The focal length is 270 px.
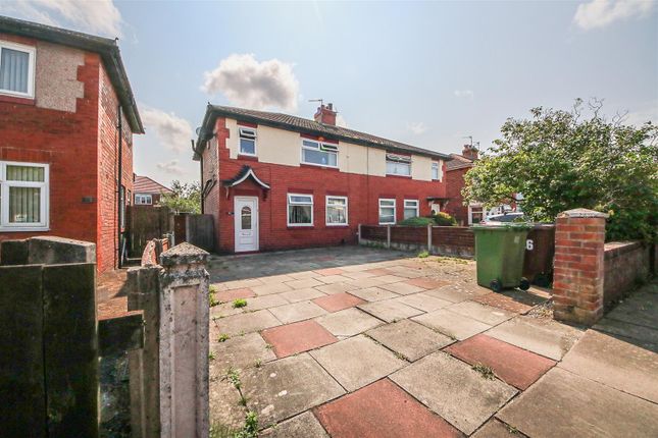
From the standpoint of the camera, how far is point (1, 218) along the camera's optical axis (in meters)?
5.14

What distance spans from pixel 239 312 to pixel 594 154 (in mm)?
7883

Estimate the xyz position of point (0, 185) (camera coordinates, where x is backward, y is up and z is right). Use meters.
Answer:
(-5.12, 0.64, -6.31)

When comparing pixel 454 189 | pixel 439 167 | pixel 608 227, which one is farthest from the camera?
pixel 454 189

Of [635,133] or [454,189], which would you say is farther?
[454,189]

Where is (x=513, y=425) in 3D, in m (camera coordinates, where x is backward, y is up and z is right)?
(-1.76, -1.36, 1.22)

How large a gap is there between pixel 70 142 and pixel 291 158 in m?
7.18

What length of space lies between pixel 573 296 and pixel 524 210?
13.8ft

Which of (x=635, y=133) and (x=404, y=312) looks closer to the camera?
(x=404, y=312)

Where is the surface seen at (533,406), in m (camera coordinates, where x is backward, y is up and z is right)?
(-1.92, -1.35, 1.47)

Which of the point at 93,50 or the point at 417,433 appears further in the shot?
the point at 93,50

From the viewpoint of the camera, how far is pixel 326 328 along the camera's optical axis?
130 inches

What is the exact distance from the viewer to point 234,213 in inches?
403

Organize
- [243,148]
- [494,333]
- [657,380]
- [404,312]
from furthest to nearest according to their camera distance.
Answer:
[243,148]
[404,312]
[494,333]
[657,380]

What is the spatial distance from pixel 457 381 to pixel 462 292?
2825mm

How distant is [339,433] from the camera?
5.57 feet

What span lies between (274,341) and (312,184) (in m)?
9.73

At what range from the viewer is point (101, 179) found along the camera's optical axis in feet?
20.4

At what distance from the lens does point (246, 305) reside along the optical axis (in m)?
4.23

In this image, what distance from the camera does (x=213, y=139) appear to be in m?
10.9

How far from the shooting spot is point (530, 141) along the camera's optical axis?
26.3 ft

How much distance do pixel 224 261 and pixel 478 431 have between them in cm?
835

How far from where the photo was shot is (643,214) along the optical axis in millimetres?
5008
